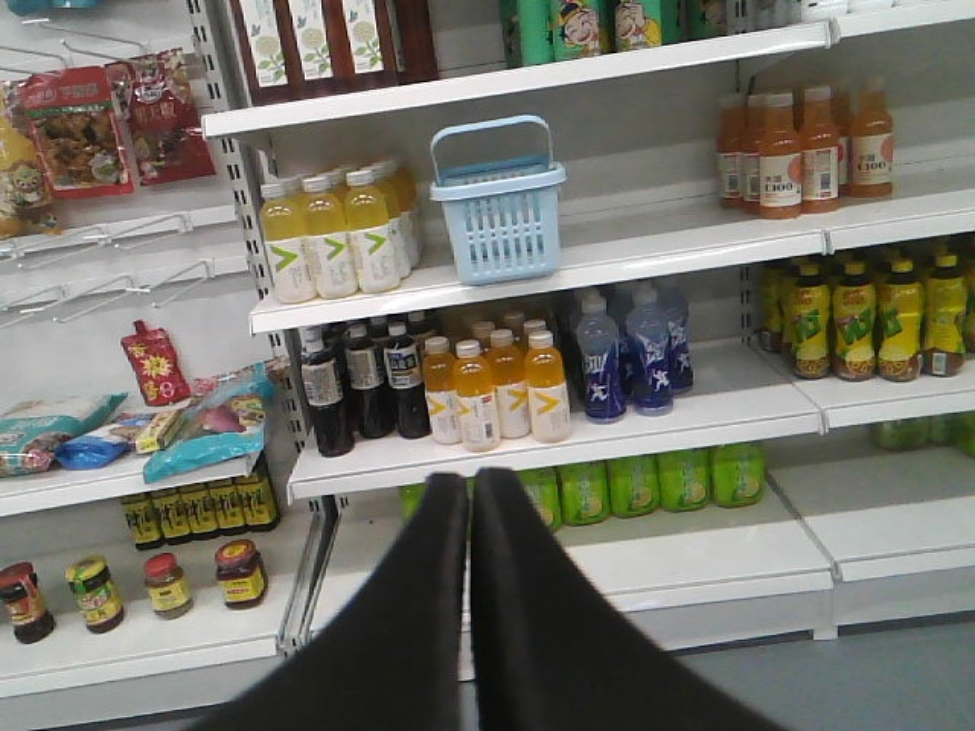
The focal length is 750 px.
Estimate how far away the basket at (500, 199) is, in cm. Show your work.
True size ≈ 16.0 cm
Endpoints: (444, 208), (556, 192)
Size in the image = sqrt((556 - 444)^2 + (208 - 192)^2) = 113 px
Depth = focal length * true size / size in the image = 750 * 16.0 / 113 = 106.2 cm
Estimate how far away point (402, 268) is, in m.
1.219
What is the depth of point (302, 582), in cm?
141.0
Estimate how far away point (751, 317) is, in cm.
153.4
